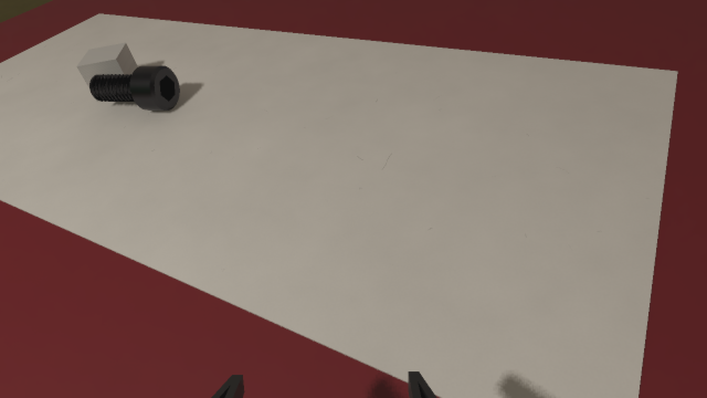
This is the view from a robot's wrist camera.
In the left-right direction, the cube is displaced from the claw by 177 mm left.
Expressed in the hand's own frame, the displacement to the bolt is 140 mm left, 66 mm up and 220 mm forward.
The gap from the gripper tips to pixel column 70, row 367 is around 131 mm.
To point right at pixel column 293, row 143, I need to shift 31 mm left and 34 mm up.
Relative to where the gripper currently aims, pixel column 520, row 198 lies 86 mm right and 18 mm up.
